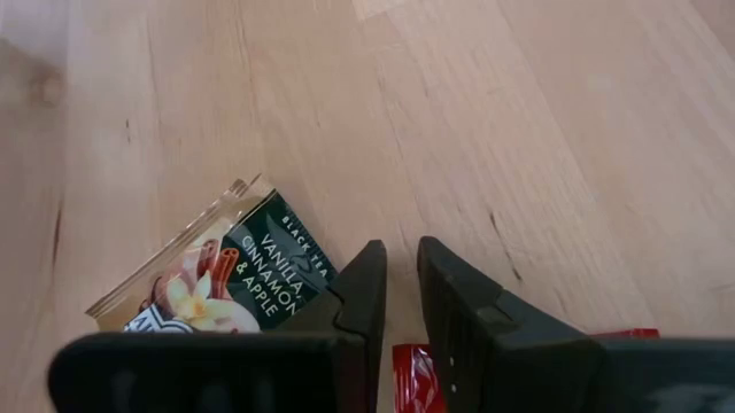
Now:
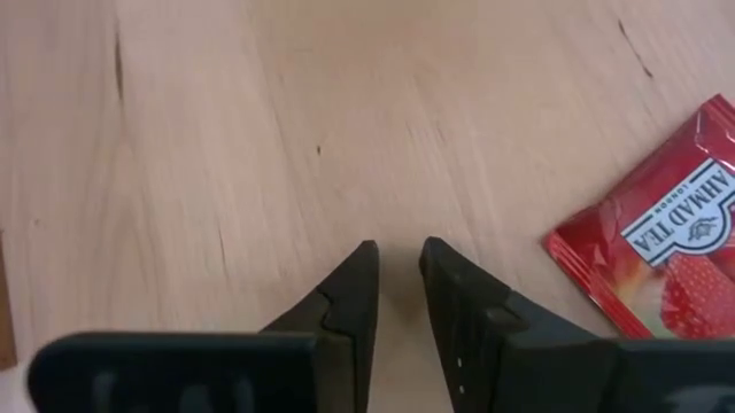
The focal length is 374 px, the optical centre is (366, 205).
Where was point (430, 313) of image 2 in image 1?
on the gripper
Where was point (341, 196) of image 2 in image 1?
hidden
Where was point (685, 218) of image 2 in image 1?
out of view
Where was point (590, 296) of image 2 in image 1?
out of view
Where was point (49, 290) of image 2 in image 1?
out of view
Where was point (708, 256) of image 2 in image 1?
out of view
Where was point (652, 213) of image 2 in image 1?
out of view
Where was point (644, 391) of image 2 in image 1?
on the gripper
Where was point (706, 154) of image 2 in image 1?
hidden
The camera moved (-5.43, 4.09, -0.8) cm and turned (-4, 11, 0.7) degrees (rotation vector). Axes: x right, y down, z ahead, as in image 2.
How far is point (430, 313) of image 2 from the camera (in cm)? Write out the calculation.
In image 1: it moves with the camera, so can't triangulate
Estimated depth ≈ 10.0 cm
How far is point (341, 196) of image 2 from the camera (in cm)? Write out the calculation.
In image 1: hidden, so can't triangulate
Estimated depth ≈ 10.7 cm
